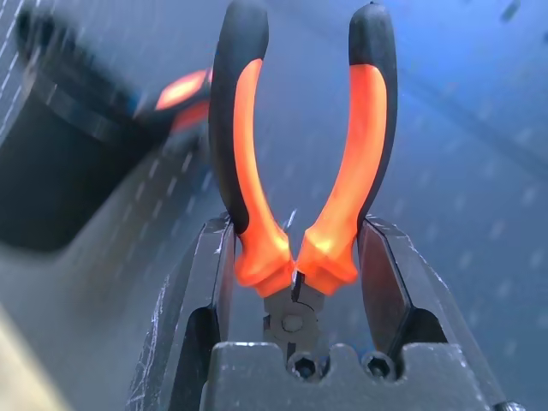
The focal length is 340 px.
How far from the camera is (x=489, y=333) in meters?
0.197

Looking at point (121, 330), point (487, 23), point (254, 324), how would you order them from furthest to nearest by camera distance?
point (121, 330), point (254, 324), point (487, 23)

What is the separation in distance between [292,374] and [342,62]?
0.214 meters

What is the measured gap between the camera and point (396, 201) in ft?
0.711

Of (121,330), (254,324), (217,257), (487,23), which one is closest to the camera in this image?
(217,257)

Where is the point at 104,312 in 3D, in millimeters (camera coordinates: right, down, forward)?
(-157, 105, 322)

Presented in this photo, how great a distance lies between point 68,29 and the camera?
0.959ft

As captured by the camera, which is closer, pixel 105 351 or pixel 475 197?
pixel 475 197

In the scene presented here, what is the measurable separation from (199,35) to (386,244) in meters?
0.241

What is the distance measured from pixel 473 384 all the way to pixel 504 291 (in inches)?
6.50

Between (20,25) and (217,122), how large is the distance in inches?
11.41

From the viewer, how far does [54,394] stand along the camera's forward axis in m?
0.342

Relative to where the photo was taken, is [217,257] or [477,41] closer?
[217,257]

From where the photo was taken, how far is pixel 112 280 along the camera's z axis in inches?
12.49

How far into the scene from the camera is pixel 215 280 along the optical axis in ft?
0.308

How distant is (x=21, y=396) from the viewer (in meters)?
0.325

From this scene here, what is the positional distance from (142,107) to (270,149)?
0.301 feet

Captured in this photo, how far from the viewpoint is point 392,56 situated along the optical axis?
11.2 cm

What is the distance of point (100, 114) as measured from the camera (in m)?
0.187

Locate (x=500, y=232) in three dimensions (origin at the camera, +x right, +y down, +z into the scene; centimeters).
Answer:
(13.5, 1.7, 19.5)

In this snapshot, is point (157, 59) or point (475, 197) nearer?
point (475, 197)

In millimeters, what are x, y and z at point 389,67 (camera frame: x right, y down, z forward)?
(40, -45, 112)

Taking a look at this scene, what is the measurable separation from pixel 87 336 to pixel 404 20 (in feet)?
1.257
